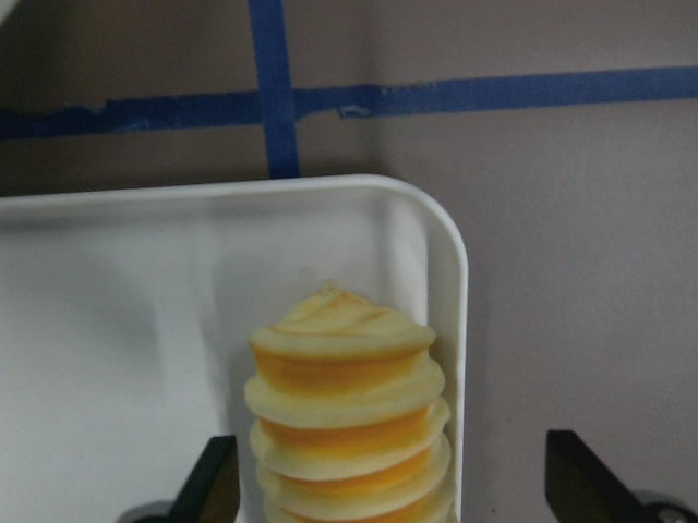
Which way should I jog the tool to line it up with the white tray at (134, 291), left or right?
left
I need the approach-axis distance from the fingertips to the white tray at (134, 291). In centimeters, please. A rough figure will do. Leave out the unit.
2
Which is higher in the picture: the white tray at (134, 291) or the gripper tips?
the white tray at (134, 291)
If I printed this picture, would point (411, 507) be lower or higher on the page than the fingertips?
lower
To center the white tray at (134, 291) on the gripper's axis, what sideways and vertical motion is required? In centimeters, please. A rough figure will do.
left 9 / up 5
